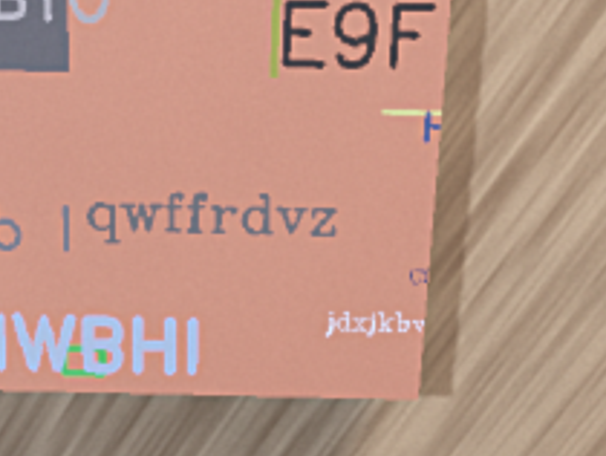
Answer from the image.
**Question:** Please compute the straight-line distance between the spot at pixel 232,53 and the book at 113,50. Answer in a sentence.
**Answer:** The distance is about 21 millimetres.

**Question:** If I drew a straight line from the spot at pixel 36,292 to the spot at pixel 209,119, how long would it be? Answer in a sentence.
**Answer:** It's about 47 millimetres.

**Question:** I need to know: is the book at 113,50 over 60 millimetres from the camera?
**Answer:** yes

**Question:** Could you work out the distance between the spot at pixel 56,99 and the spot at pixel 24,350? Answer in a sentence.
**Answer:** They're about 49 millimetres apart.

**Question:** Would the spot at pixel 232,53 be more than 360 millimetres from the camera in this shot?
**Answer:** no

**Question:** Tell me the distance from the viewpoint to the spot at pixel 209,119. Answer in a sentence.
**Answer:** It's 157 millimetres away.

**Question:** If I'm looking through this camera, how far away is the spot at pixel 56,99? Tell me briefly.
**Answer:** Maybe 154 millimetres.

